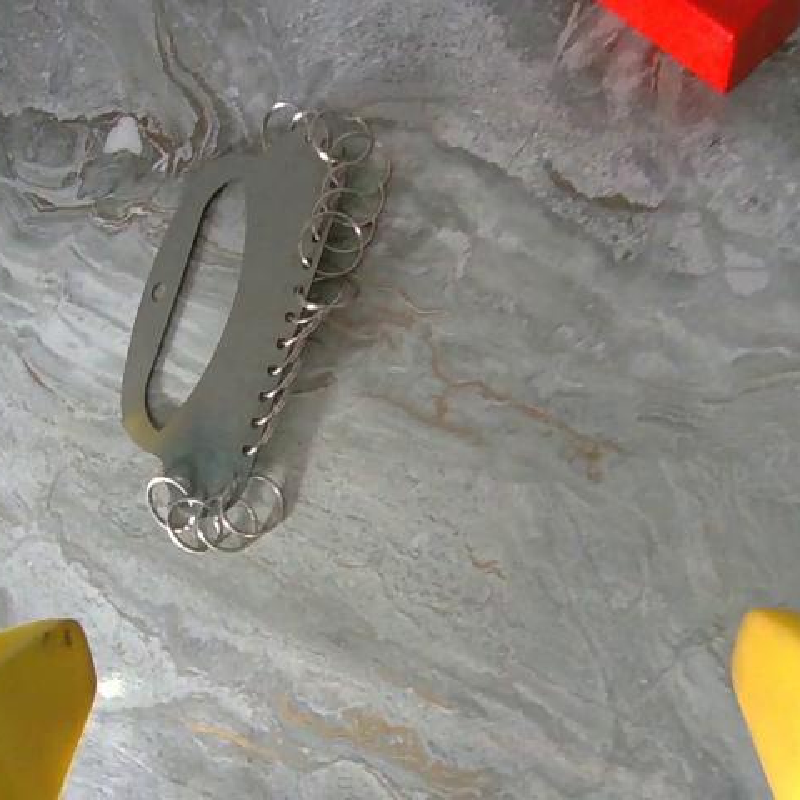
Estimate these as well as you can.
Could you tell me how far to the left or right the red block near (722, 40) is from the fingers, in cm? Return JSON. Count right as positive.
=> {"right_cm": 8.6}
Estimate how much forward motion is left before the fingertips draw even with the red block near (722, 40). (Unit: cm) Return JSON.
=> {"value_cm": 13.4}
